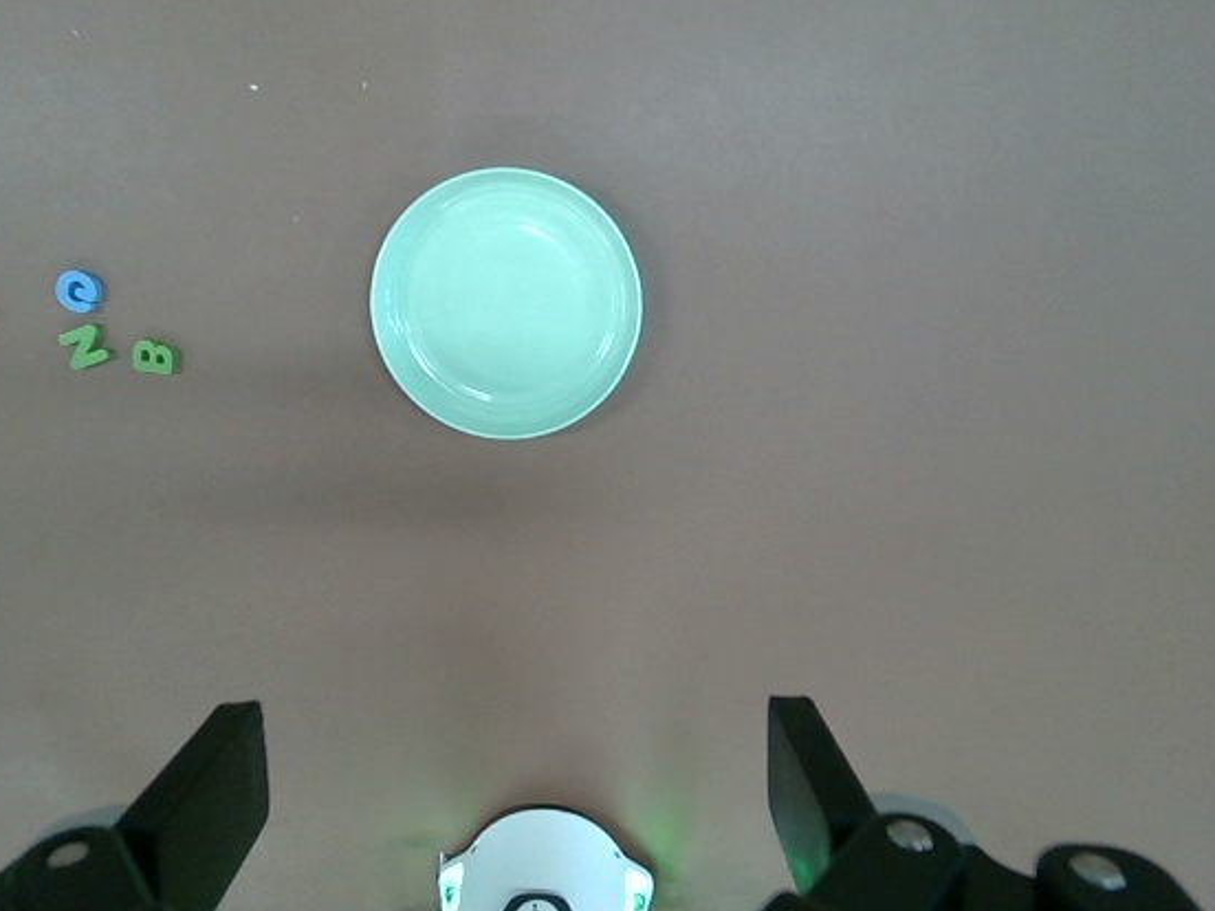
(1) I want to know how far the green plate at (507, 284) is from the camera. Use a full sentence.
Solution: The green plate at (507, 284) is at a depth of 64.0 cm.
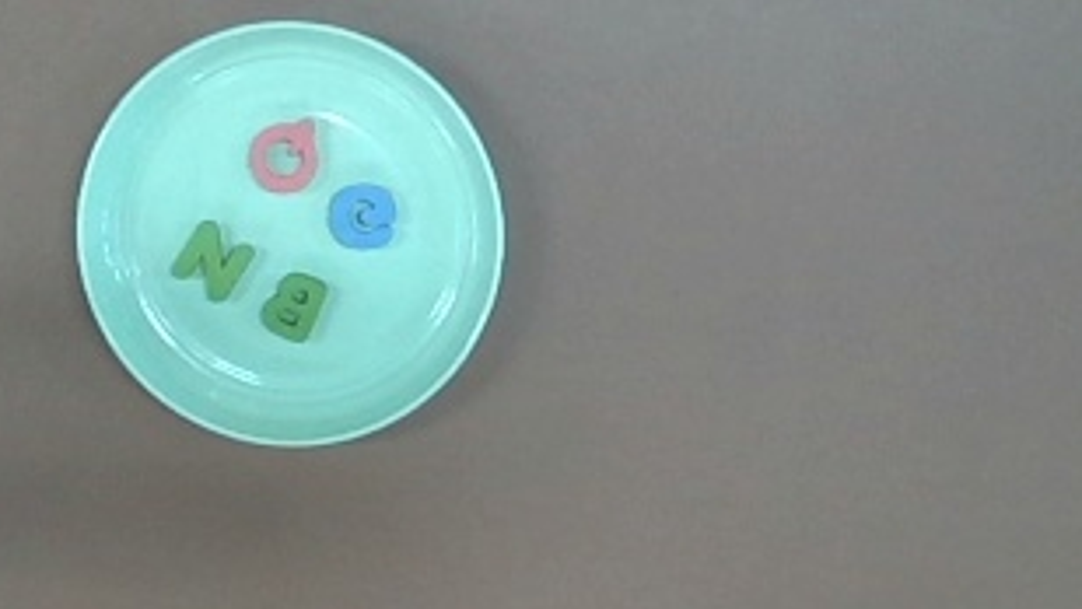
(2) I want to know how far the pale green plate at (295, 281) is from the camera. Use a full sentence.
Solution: The pale green plate at (295, 281) is at a depth of 65.3 cm.
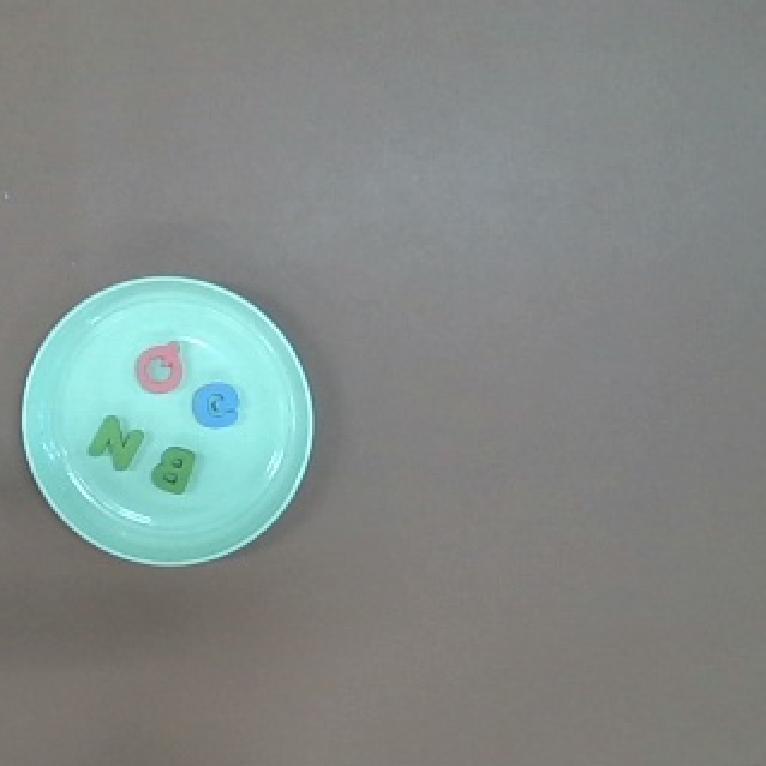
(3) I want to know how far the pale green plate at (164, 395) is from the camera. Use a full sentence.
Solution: The pale green plate at (164, 395) is at a depth of 65.1 cm.
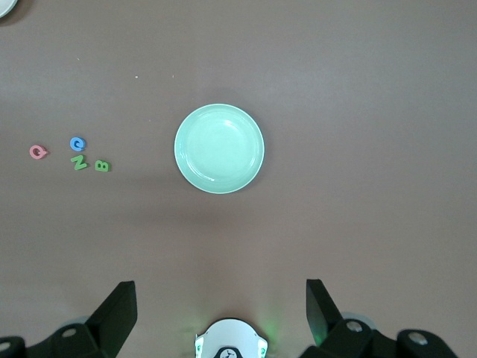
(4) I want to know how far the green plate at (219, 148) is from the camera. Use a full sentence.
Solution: The green plate at (219, 148) is at a depth of 65.7 cm.
